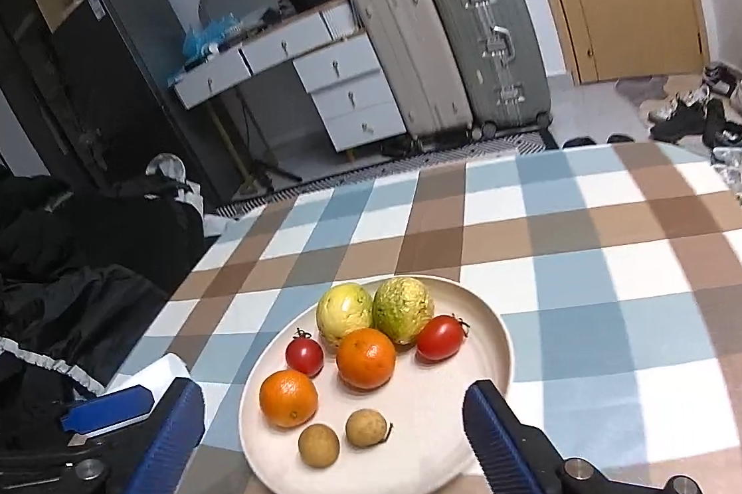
the orange seen at x=364, y=356 width across - 4.1 centimeters.
point-to-point distance the orange seen at x=364, y=356–the plate seen at x=426, y=451 - 7.6 centimeters.
depth to the orange seen at x=364, y=356 - 27.0 centimeters.
